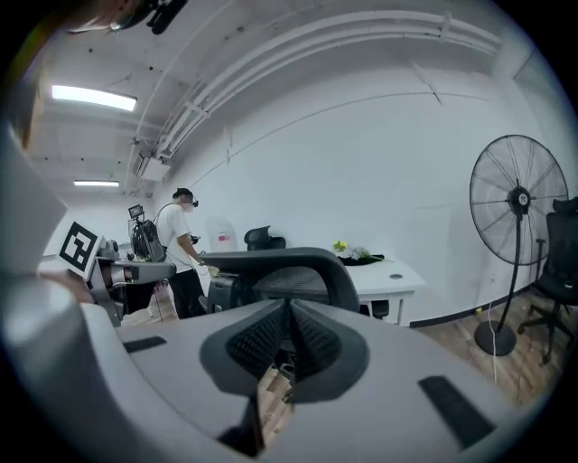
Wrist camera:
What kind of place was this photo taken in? An indoor office or workshop room
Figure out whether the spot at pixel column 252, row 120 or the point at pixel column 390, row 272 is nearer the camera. The point at pixel column 390, row 272
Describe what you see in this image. A wide fisheye view shows a white-walled room with pipes and strip lights overhead. A person in a white top, dark trousers and a cap stands on the left wearing something over their eyes, near a white table with some items on it. A large fan and a black office chair are on the right, and pale gripper parts fill the foreground.
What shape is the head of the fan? The head of the fan is round.
